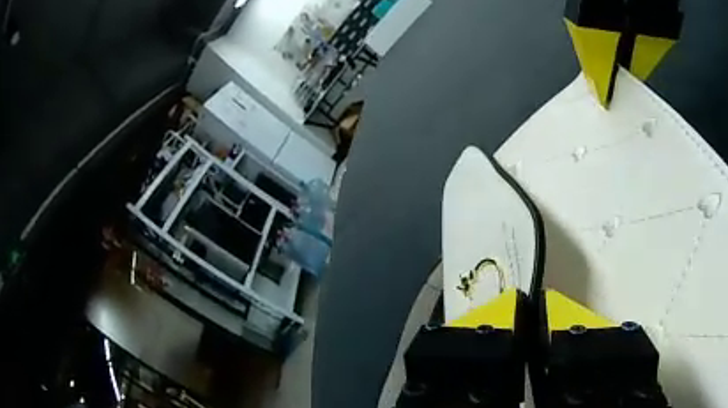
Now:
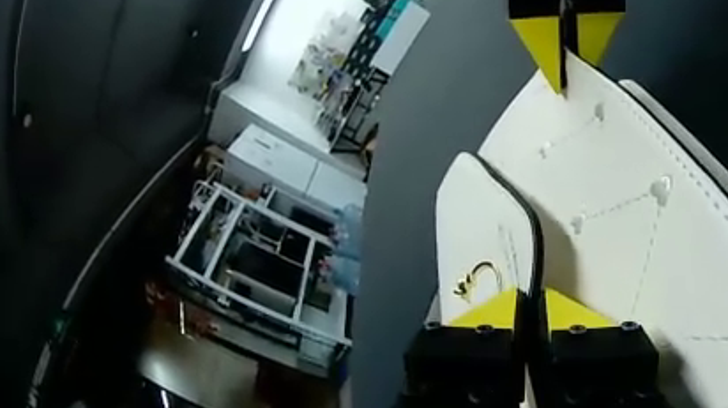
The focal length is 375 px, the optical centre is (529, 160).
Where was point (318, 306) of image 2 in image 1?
[270, 277]
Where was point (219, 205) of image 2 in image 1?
[187, 159]
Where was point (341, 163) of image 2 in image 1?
[313, 136]
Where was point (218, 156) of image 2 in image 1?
[193, 109]
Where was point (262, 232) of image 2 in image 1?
[225, 193]
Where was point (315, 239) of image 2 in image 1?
[276, 208]
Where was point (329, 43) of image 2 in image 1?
[321, 14]
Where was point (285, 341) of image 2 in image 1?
[233, 307]
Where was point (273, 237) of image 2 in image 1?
[234, 200]
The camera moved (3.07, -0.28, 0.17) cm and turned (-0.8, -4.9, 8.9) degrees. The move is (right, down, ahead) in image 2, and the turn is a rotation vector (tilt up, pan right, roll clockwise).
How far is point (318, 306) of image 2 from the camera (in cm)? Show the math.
Same point in image 1: (270, 277)
Lens distortion: too large to triangulate
Depth by eye ≈ 320.0 cm
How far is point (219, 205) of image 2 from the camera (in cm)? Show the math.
Same point in image 1: (187, 159)
Lens distortion: too large to triangulate
Depth by eye ≈ 317.1 cm
